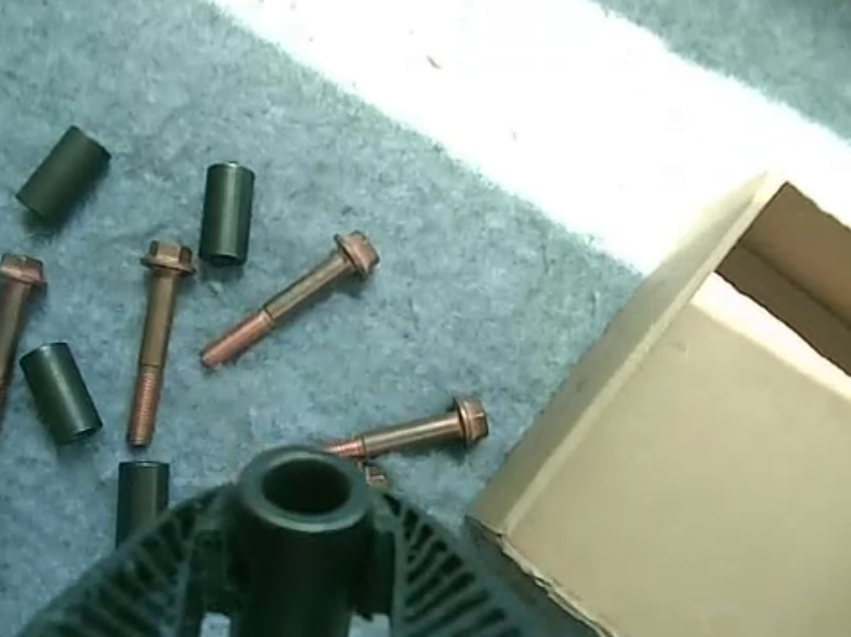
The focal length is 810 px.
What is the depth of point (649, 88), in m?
0.319
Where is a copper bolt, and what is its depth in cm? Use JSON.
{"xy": [354, 257], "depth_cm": 29.3}
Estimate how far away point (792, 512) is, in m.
0.305
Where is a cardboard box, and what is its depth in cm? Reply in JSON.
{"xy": [690, 496], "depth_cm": 30.4}
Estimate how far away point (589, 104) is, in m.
0.318
